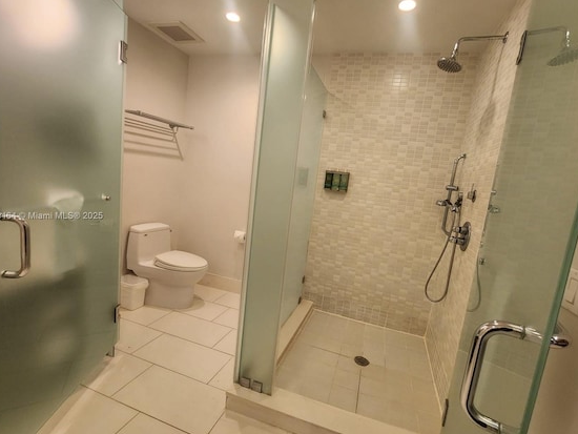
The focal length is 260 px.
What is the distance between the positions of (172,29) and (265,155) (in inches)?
73.4

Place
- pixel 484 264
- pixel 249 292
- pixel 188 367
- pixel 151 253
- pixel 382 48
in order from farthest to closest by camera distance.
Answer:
pixel 151 253
pixel 382 48
pixel 188 367
pixel 249 292
pixel 484 264

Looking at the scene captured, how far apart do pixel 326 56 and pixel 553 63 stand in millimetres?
1987

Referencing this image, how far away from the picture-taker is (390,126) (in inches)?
85.2

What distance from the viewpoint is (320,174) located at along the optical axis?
244 cm

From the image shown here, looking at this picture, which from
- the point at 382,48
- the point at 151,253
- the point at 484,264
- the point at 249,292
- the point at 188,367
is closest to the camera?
the point at 484,264

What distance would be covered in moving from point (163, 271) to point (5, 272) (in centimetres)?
131

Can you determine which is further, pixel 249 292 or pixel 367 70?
pixel 367 70

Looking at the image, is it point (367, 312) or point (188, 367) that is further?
point (367, 312)

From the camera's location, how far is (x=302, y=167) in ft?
5.94

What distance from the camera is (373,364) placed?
187 centimetres

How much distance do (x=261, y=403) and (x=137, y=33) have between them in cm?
297

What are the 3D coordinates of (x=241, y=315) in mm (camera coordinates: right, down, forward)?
(-260, 552, 1455)

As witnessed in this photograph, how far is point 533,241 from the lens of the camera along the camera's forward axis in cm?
61

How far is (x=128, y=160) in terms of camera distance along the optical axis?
2393 millimetres

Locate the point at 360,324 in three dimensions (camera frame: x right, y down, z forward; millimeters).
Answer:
(690, 1012, 2382)

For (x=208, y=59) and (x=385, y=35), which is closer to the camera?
(x=385, y=35)

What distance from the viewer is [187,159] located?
2928 mm

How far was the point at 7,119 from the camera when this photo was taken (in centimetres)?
105

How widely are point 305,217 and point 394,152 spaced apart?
0.96 metres

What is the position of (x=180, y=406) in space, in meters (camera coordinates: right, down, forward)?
(-0.60, 1.05, 1.47)

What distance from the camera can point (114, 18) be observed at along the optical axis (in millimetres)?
1466

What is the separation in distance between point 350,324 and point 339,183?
1.32m
